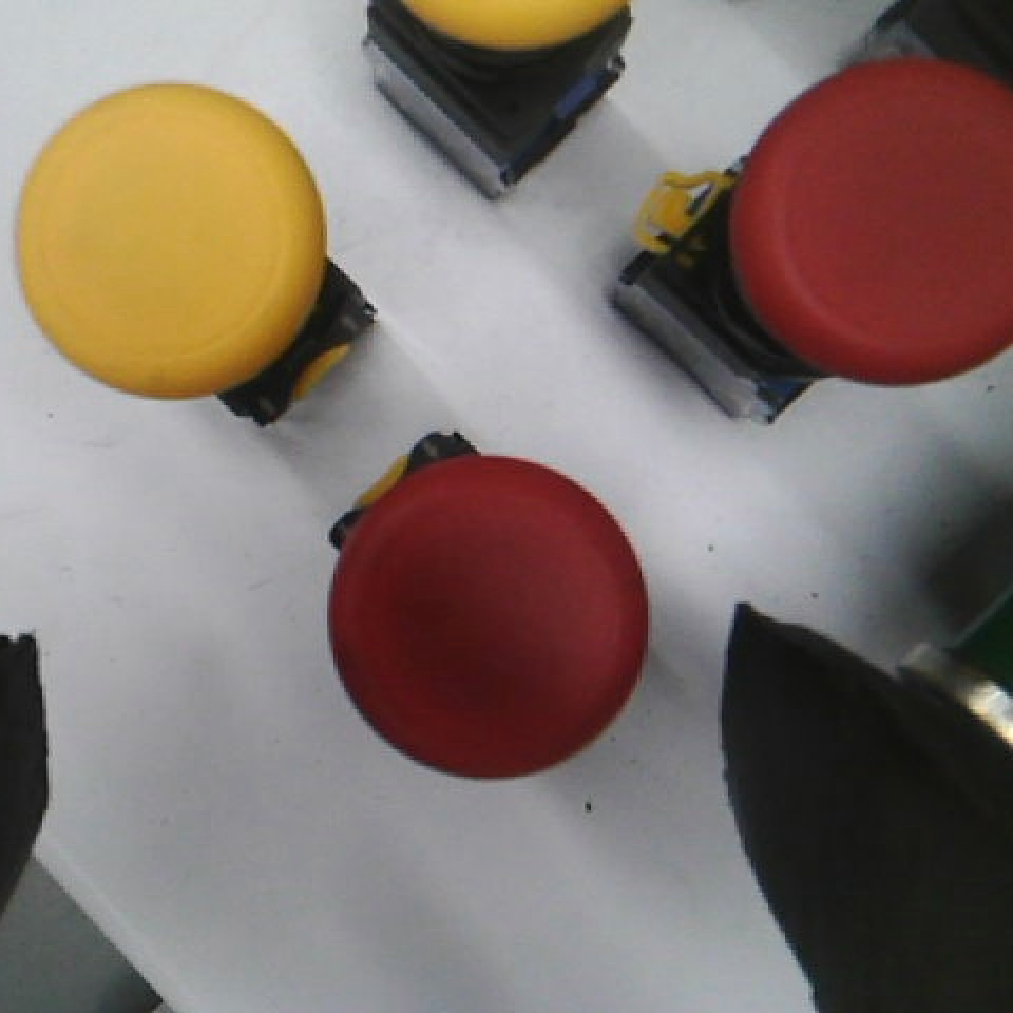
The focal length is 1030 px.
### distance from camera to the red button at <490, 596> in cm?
12.4

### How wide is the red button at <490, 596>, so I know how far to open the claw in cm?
3.8

